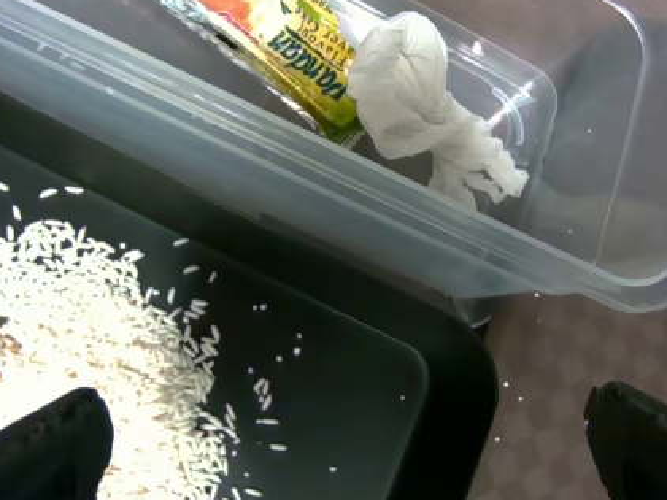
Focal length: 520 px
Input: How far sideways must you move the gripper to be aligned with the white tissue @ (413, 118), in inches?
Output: 1 inch right
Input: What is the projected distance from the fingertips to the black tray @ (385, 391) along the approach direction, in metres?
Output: 0.09 metres
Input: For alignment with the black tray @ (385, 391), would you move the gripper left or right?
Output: right
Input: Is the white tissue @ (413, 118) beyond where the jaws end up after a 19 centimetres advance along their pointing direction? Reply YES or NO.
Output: NO
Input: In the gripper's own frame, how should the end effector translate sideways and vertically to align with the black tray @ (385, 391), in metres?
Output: right 0.02 metres; down 0.08 metres
